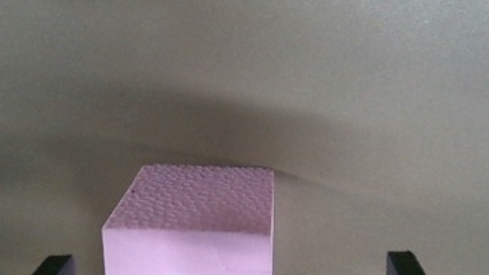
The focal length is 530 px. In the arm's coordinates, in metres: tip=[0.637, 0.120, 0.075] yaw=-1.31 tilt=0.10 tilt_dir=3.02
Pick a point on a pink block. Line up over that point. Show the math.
Pink block: at (190, 229)
Going straight down, the gripper lands at: (239, 214)
Gap right in the image ≈ -0.017 m
Gap up in the image ≈ -0.002 m
Image right, in the arm's axes = (cos(yaw), sin(yaw)) = (cos(-1.31), sin(-1.31)) = (0.258, -0.966)
Image up, in the arm's axes = (-sin(yaw), cos(yaw)) = (0.966, 0.258)
Move = gap right × image right + gap up × image up = -0.017 × (0.258, -0.966) + (-0.002) × (0.966, 0.258) = (-0.006, 0.016) m
Goal = tip + move = (0.637, 0.120) + (-0.006, 0.016) = (0.631, 0.136) m
Length of the move = √((-0.006)² + 0.016²) = 0.017 m
Lined up before the move (within 0.02 m)? 0.017 < 0.02, so yes
